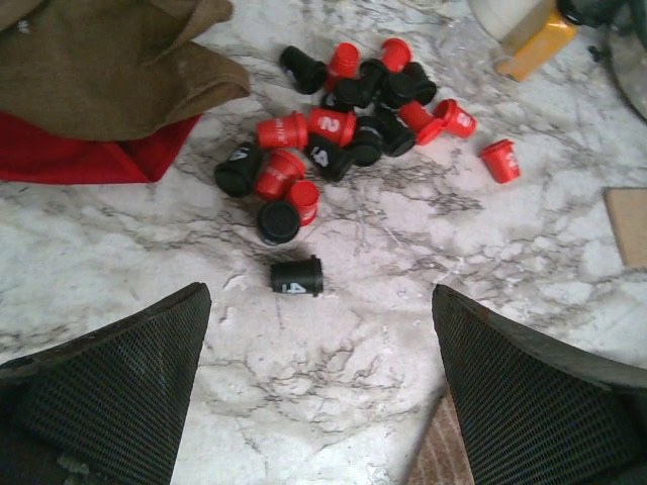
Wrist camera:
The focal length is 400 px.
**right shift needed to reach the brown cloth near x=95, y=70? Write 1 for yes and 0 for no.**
0

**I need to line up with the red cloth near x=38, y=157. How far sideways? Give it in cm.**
left by 20.8 cm

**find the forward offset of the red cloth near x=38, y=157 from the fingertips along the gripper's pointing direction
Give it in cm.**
15.7 cm

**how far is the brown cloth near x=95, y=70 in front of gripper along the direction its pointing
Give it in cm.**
21.6 cm

